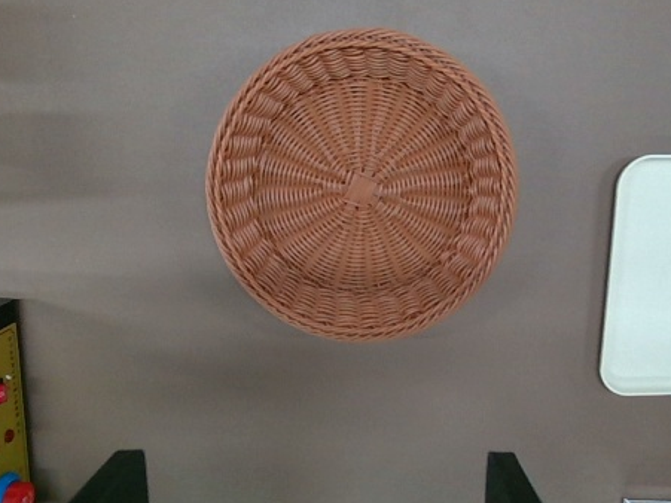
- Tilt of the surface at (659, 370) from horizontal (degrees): 0
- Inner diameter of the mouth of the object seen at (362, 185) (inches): 10.8
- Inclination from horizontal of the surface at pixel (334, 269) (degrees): 2
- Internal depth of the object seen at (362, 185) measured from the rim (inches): 1.8
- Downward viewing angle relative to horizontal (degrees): 79
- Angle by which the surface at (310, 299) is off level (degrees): 47
